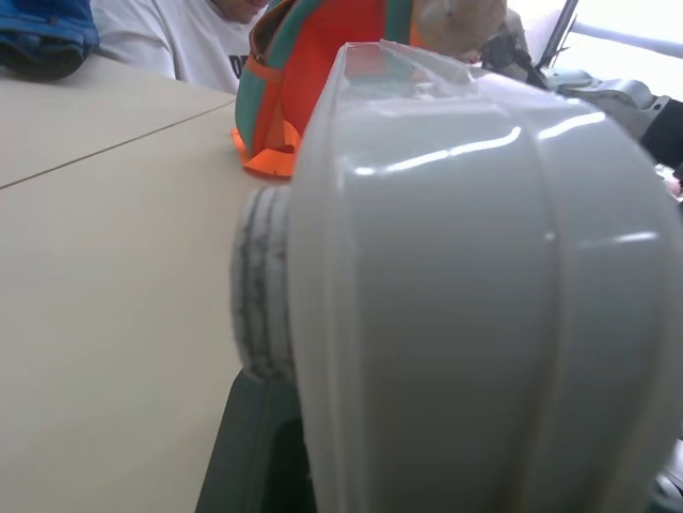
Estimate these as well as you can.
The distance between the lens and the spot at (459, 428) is 5.2 centimeters.
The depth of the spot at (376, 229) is 5.3 centimeters.
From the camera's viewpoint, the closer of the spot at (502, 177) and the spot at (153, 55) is the spot at (502, 177).
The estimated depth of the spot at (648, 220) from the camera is 5.2 centimeters.
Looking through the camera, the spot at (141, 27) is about 84.9 centimeters away.
